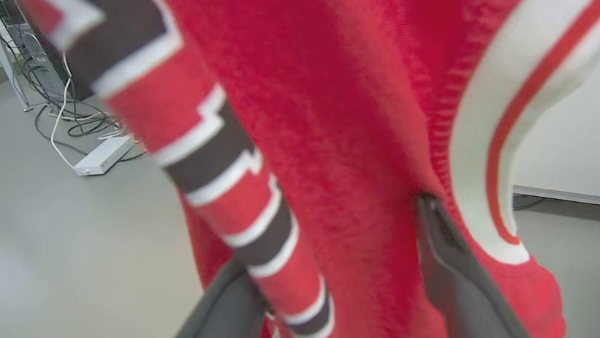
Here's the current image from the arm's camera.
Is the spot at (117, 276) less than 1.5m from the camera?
Yes

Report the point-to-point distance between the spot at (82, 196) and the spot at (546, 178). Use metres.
1.19

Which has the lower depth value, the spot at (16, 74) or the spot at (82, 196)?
spot at (82, 196)

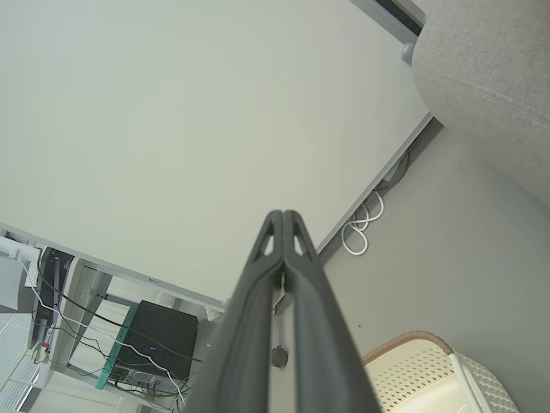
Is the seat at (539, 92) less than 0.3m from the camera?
Yes

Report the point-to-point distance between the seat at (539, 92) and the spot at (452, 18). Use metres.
0.18

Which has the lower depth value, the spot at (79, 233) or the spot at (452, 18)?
spot at (452, 18)

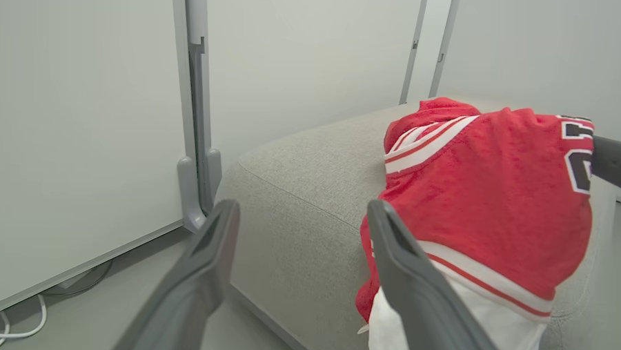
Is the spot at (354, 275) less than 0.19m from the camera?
No

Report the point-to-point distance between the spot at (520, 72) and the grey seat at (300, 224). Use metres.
1.24

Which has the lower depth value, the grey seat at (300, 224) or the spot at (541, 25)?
grey seat at (300, 224)

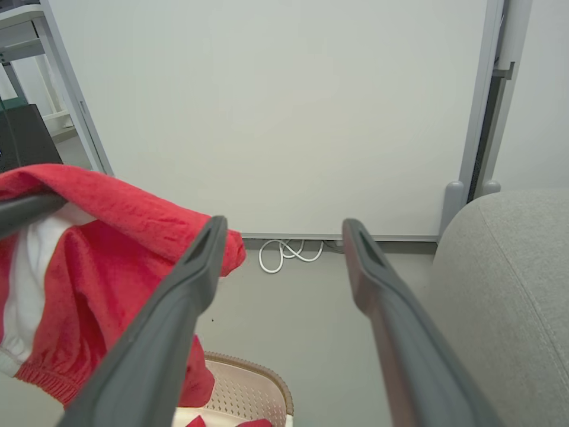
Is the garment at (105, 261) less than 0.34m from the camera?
Yes

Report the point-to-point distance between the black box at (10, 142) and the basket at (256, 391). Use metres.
2.01

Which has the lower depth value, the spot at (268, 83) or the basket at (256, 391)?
basket at (256, 391)

